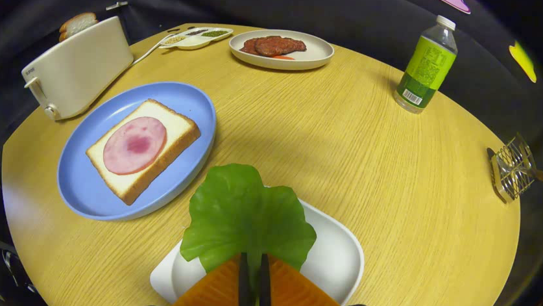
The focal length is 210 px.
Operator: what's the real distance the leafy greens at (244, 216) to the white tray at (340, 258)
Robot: 3.5 inches
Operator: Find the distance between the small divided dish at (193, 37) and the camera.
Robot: 16.8 inches
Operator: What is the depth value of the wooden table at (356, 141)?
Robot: 9.4 inches
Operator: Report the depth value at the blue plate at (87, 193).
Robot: 6.6 inches
